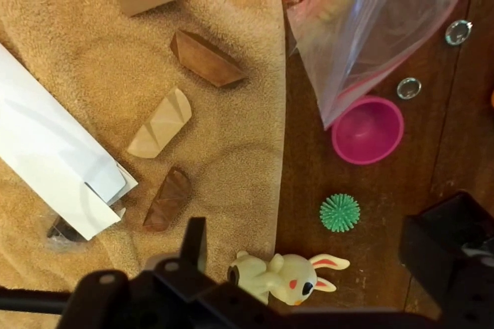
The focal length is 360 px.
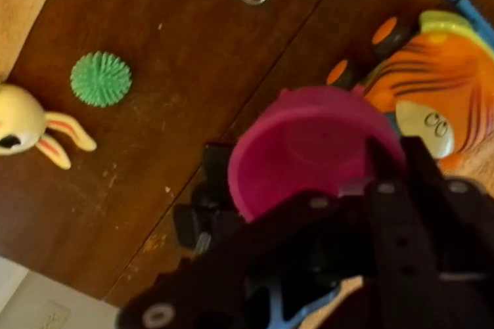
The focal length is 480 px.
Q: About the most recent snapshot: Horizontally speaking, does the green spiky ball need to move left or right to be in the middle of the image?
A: Right
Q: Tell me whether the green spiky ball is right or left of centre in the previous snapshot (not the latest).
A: Right
